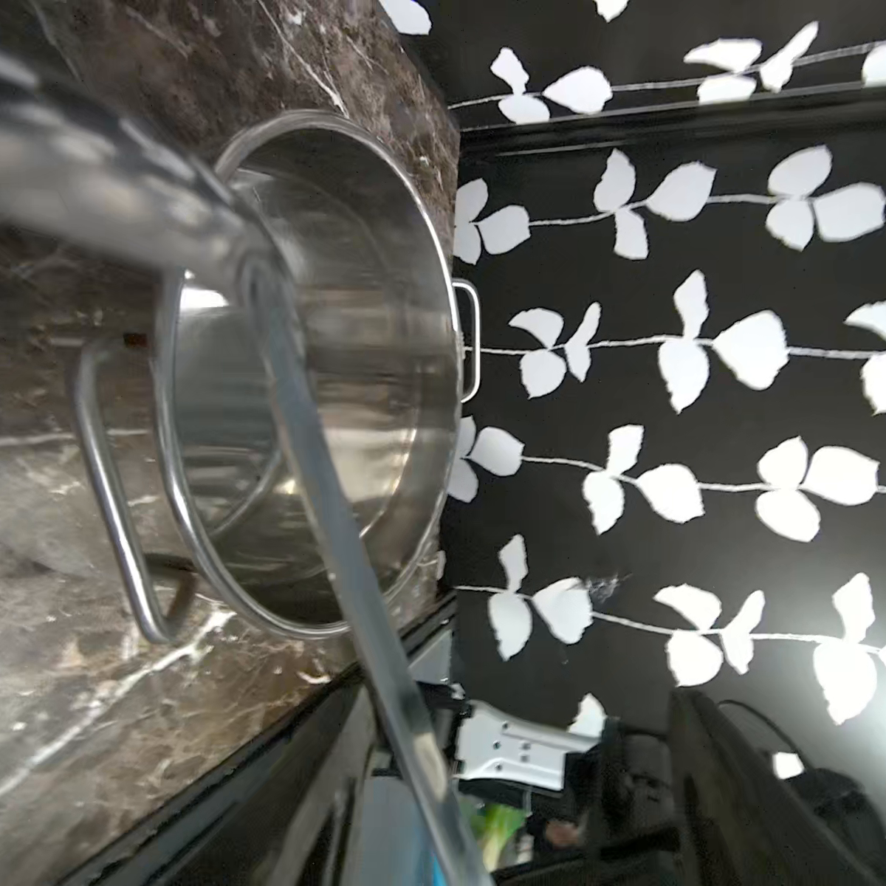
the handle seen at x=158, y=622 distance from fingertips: 14.1 cm.
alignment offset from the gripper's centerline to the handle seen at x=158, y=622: Left: 12.1 cm, down: 4.2 cm.
